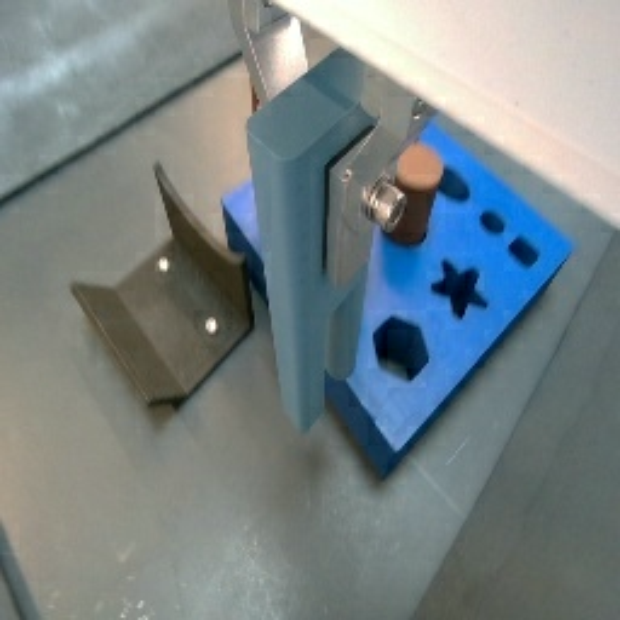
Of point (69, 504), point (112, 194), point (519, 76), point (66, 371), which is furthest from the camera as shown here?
point (112, 194)

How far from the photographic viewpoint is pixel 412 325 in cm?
29.8

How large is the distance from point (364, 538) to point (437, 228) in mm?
205

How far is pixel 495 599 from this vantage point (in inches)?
8.92

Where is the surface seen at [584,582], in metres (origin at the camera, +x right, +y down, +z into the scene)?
(0.154, 0.112, 0.206)

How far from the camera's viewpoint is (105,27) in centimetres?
45.5

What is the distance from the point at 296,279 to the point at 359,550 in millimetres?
201

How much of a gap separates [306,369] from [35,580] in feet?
0.788

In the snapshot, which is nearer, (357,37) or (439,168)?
(357,37)

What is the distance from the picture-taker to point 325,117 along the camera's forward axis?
0.107 meters

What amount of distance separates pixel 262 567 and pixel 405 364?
6.61 inches

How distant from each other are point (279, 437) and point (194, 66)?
0.407m

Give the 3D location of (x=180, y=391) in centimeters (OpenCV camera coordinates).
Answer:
(-10.2, 5.1, 31.3)

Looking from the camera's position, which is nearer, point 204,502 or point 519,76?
point 519,76

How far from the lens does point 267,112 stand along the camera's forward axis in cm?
11.0

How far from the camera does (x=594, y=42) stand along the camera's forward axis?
5.4cm

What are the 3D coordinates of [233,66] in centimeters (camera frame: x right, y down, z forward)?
(-9.9, -26.1, 53.7)

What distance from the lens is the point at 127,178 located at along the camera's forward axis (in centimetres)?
43.6

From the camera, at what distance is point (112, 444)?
0.303m

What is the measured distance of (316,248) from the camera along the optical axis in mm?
130

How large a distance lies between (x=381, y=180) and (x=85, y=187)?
42.5cm

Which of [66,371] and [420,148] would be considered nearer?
[420,148]

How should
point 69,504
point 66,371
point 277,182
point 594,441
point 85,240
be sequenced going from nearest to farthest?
point 277,182, point 594,441, point 69,504, point 66,371, point 85,240
